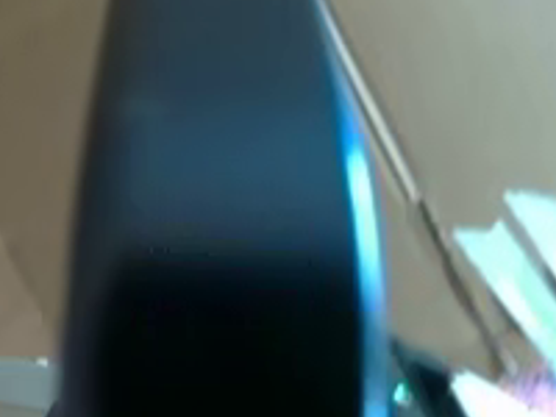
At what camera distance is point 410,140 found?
1026 millimetres

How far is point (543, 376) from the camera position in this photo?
1.083 meters

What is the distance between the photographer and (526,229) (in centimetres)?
105.1

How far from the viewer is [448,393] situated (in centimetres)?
38.5

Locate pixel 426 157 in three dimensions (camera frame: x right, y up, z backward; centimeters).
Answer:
(15.9, 5.9, -103.0)

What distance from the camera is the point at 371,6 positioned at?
39.25 inches

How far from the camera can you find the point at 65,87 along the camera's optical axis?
1013 mm

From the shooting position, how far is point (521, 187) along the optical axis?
1.042 meters

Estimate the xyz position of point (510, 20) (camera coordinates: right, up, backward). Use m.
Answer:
(0.246, 0.204, -1.006)

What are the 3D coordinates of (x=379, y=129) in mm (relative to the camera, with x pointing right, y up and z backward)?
(108, 89, -1022)

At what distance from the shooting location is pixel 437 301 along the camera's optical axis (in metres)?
1.061

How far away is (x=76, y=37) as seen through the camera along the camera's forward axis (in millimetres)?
1004
